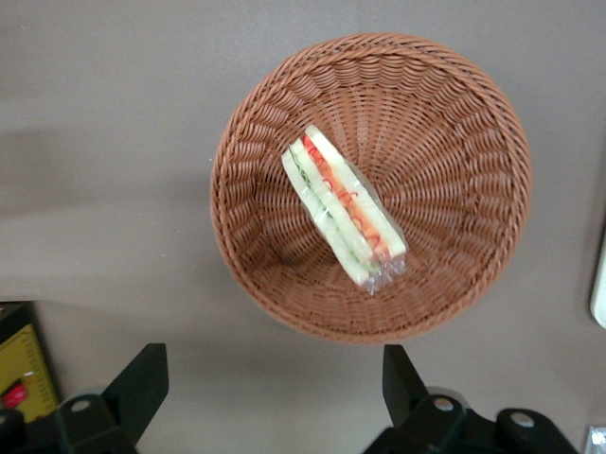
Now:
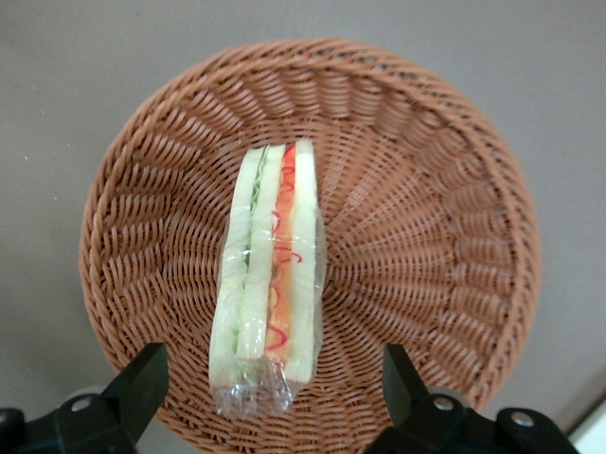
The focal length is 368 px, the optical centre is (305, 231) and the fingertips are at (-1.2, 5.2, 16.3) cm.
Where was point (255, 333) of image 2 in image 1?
[362, 244]
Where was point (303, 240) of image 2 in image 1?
[350, 183]
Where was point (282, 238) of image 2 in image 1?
[339, 190]
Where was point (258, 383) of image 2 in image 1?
[380, 266]
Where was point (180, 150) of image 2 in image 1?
[249, 164]
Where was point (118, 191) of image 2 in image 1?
[228, 208]
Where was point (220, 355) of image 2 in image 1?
[352, 268]
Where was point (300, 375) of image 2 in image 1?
[399, 249]
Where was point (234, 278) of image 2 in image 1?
[330, 228]
